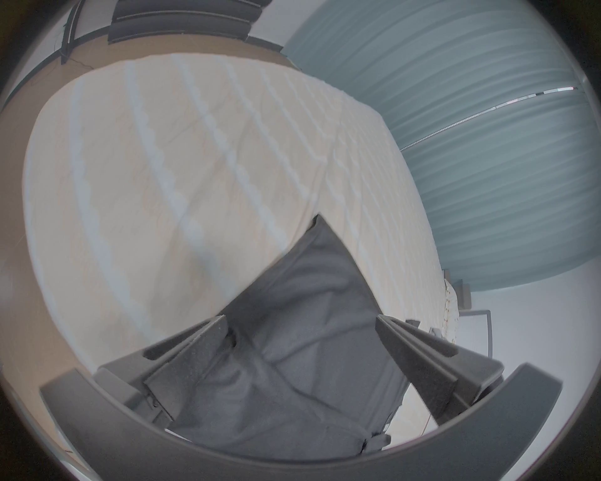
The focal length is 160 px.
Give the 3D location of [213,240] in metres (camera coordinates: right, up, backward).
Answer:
(-0.080, 0.001, -0.141)

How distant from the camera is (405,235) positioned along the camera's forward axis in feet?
1.627

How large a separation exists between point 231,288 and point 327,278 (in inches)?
4.77

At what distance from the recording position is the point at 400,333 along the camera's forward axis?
6.5 cm

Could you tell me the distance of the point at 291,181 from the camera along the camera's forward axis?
219mm

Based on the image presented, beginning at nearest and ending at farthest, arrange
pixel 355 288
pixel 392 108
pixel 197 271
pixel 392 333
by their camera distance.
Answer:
1. pixel 392 333
2. pixel 197 271
3. pixel 355 288
4. pixel 392 108

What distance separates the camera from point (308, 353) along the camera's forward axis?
17.1cm

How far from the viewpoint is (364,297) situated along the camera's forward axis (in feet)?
0.851

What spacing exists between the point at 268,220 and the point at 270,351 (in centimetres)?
14.1

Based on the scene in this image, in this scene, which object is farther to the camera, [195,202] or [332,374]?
[332,374]

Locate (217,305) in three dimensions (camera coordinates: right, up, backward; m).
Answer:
(-0.074, -0.058, -0.130)

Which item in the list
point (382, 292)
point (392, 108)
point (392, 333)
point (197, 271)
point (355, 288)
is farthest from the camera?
point (392, 108)

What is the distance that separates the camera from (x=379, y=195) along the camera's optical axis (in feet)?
1.344

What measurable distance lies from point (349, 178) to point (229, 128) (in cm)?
24.4

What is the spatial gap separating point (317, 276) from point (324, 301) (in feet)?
0.112

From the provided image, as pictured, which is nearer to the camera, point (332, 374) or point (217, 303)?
point (217, 303)

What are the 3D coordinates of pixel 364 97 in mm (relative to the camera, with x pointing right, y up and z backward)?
(554, 1223, -1051)

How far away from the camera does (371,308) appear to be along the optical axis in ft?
0.883

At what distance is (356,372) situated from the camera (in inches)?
8.56

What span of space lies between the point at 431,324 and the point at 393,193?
698 mm

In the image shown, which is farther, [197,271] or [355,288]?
[355,288]

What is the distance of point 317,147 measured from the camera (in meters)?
0.280

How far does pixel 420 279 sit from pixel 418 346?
670 mm
